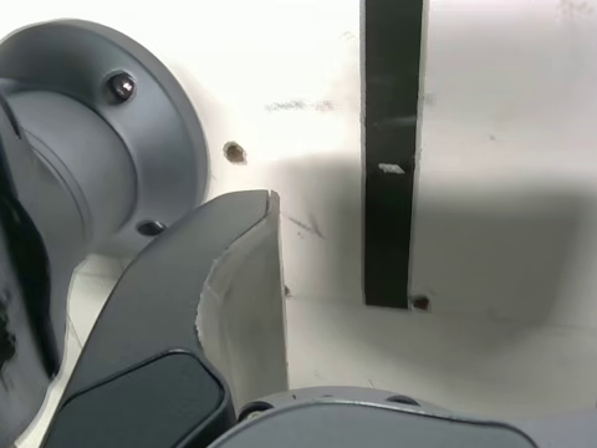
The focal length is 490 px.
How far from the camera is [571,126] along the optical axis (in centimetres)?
16.7

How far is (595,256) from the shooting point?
188 millimetres

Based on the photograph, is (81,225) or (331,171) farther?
(331,171)

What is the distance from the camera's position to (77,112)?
175 millimetres

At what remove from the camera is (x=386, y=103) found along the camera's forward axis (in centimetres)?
17.7

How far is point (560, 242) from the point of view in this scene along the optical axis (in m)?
0.188

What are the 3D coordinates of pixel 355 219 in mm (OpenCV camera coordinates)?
(23, -2, 203)

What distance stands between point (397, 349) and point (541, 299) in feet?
0.221

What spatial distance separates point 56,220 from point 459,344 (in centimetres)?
17.6

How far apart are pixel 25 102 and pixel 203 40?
6.7cm

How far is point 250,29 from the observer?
0.571 ft

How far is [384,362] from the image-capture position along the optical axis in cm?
23.9

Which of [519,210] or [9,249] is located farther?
[519,210]

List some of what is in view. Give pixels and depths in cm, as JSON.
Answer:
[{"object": "black strip", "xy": [392, 116], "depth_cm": 17.8}]

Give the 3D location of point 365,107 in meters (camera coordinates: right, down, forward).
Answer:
(0.024, -0.042, 0.179)

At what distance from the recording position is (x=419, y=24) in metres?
0.162

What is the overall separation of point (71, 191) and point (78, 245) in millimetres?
20
